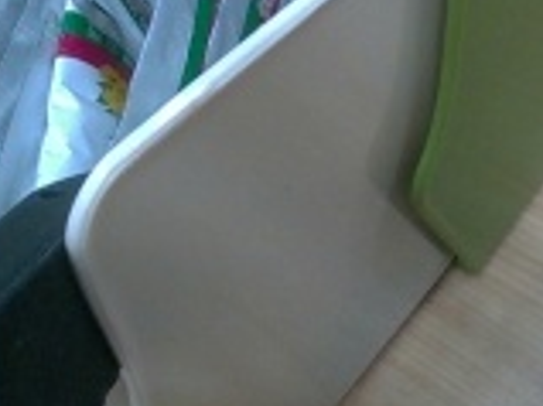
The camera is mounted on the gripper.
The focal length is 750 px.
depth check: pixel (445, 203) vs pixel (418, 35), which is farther pixel (445, 203)
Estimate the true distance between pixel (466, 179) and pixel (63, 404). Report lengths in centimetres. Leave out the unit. 9.4
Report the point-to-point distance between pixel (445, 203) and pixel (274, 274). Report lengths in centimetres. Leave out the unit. 5.0
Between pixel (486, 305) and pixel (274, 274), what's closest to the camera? pixel (274, 274)
